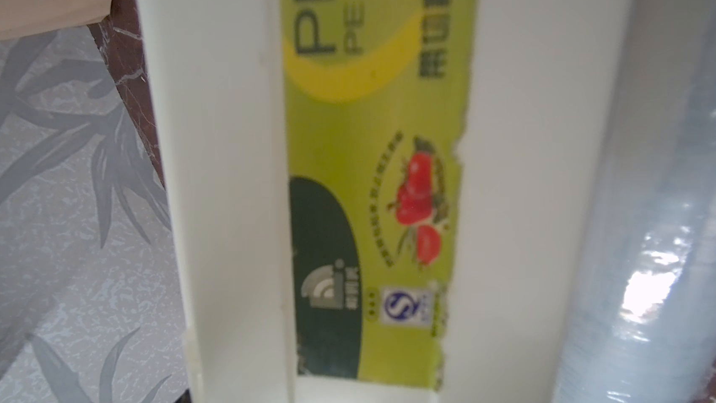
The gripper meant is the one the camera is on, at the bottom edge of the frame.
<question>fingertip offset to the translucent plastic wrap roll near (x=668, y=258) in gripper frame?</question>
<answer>11.9 cm right; 3.3 cm up; 3.1 cm forward</answer>
